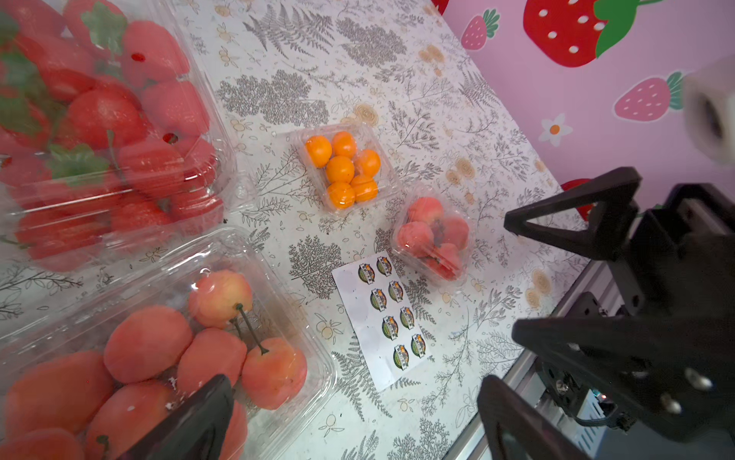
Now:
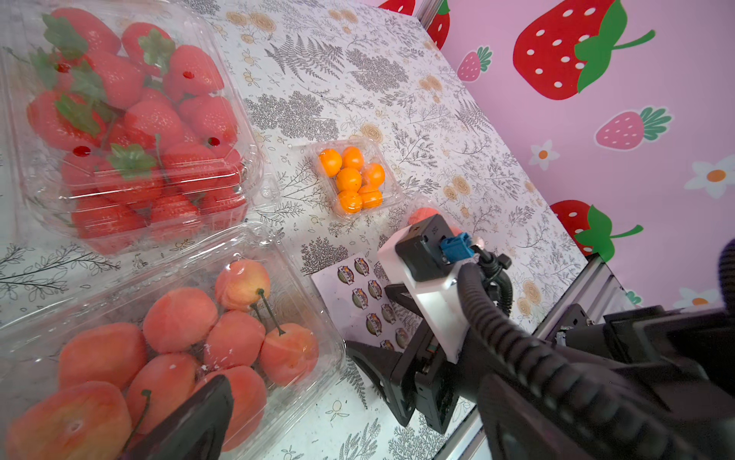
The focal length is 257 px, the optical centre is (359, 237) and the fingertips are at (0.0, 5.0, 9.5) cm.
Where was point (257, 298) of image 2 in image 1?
[235, 313]
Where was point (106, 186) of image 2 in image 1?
[51, 198]
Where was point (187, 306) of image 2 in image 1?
[154, 330]
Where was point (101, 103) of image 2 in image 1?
[42, 96]
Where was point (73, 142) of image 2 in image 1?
[10, 145]
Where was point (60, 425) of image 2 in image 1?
out of view
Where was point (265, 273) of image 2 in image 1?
[245, 284]
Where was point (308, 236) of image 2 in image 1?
[296, 235]
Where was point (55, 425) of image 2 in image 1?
out of view
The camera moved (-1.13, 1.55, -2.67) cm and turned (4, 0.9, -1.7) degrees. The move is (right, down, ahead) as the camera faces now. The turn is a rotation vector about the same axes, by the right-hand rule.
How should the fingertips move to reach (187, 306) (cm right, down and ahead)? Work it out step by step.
In image 1: (154, 330)
Lens distortion: small
Without the rotation = (154, 330) rotated by (-4, -0.9, 1.7) degrees = (138, 346)
Disparity in x = 138 - 187 = -49 px
Pixels from centre = 138 - 359 = -221 px
Depth = (focal length * move right - pixels from centre * move ahead) / disparity = (257 * (-1.13) - (-221) * (-2.67)) / (-49) = (-290.41 - 590.07) / (-49) = -880.48 / (-49) = 18.0 cm
Right of the camera ~ -12.0 cm
Down from the camera ~ 4.5 cm
From the fingertips = (right, down, depth) - fingertips = (-12.0, 4.5, 18.0) - (0.0, 5.0, 9.5) = (-12.0, -0.5, 8.5) cm
Would closing now pinch that exact spot? no
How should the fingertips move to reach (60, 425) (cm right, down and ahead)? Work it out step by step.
In image 1: out of view, so can't triangulate
Estimated depth ~ 12.7 cm
Right of the camera ~ -14.9 cm
Down from the camera ~ 8.7 cm
From the fingertips = (right, down, depth) - fingertips = (-14.9, 8.7, 12.7) - (0.0, 5.0, 9.5) = (-14.9, 3.7, 3.2) cm
Would closing now pinch that exact spot? no
